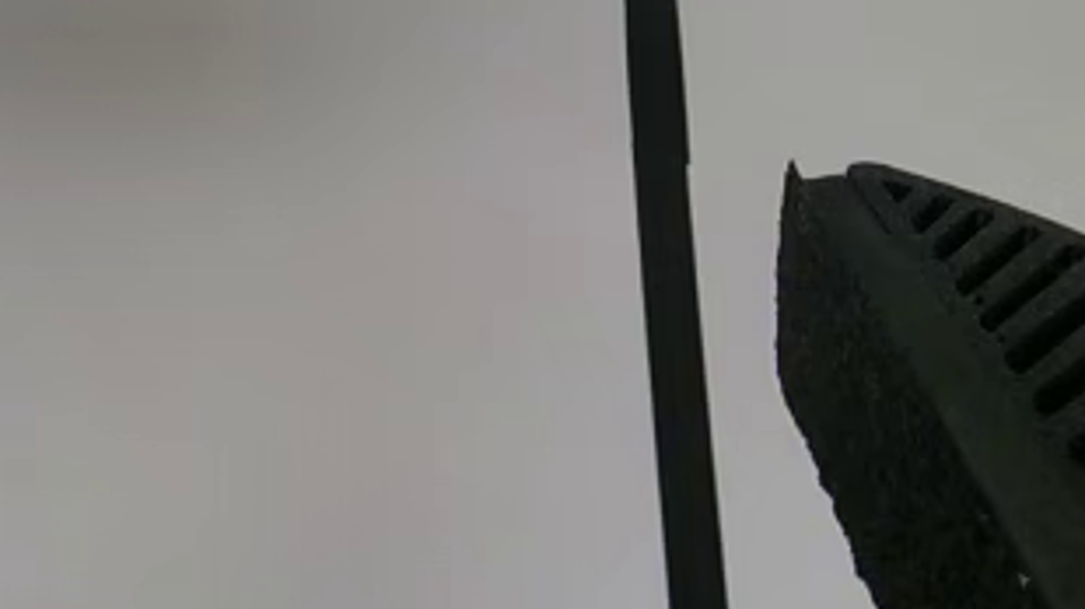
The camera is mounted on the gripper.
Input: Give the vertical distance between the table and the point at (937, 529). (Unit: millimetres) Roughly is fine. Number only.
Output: 348
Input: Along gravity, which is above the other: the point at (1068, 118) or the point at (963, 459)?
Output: point at (963, 459)
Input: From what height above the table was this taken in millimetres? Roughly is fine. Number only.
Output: 433
